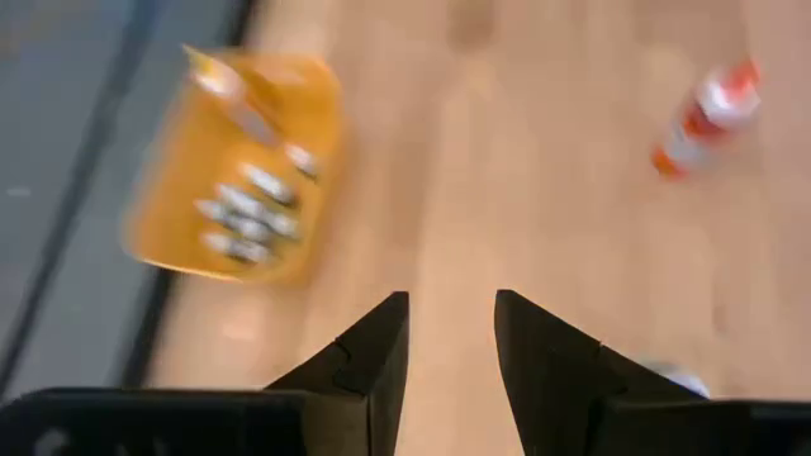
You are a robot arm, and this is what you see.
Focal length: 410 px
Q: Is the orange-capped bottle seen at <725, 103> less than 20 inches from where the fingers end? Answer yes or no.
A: yes
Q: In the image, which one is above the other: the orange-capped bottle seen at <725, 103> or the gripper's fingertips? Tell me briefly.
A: In the image, the orange-capped bottle seen at <725, 103> is above the gripper's fingertips.
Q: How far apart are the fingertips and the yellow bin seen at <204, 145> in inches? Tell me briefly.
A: My estimate: 14.6 inches.
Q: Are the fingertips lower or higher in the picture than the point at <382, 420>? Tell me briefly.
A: In the picture, the fingertips appear higher than the point at <382, 420>.
